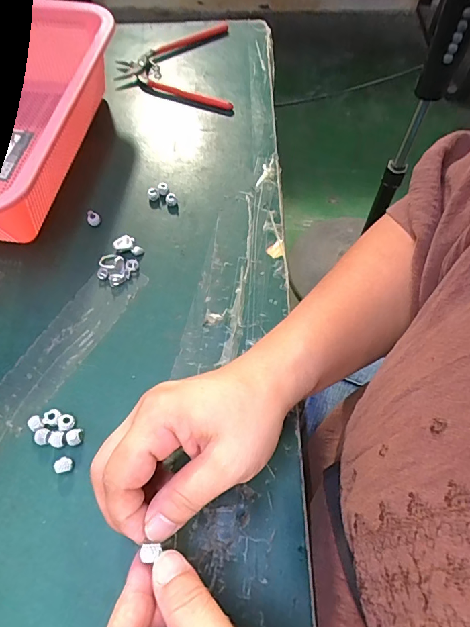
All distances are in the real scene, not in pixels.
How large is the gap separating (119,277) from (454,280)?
24.3cm

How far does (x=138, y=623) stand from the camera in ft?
0.598

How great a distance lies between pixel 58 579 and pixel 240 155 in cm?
36.7

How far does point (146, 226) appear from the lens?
0.362 metres

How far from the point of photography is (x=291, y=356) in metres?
0.234

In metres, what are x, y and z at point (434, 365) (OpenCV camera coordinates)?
(0.088, 0.023, 0.181)

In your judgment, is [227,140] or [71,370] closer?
[71,370]

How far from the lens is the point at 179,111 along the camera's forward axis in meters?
0.434

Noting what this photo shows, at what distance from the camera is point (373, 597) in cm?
18.9

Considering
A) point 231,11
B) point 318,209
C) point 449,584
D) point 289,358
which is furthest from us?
point 231,11

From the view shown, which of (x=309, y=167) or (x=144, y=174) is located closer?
(x=144, y=174)

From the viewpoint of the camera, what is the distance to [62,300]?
33.1 centimetres

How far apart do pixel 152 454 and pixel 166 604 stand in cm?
6.3

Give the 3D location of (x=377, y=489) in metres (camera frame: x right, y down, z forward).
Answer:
(0.066, 0.082, 0.191)

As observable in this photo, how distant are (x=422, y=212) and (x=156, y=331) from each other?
206 millimetres

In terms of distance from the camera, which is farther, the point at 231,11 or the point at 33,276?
the point at 231,11

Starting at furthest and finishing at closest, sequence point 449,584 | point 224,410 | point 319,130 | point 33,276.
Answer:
point 319,130, point 33,276, point 224,410, point 449,584

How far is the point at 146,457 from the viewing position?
197 mm

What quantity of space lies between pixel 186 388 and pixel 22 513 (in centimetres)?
14.9

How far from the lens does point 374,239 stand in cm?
29.8

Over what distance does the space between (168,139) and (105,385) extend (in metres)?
0.254

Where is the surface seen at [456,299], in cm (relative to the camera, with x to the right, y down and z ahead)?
(10.2, -0.6, 19.1)

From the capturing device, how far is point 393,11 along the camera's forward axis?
1.666 m
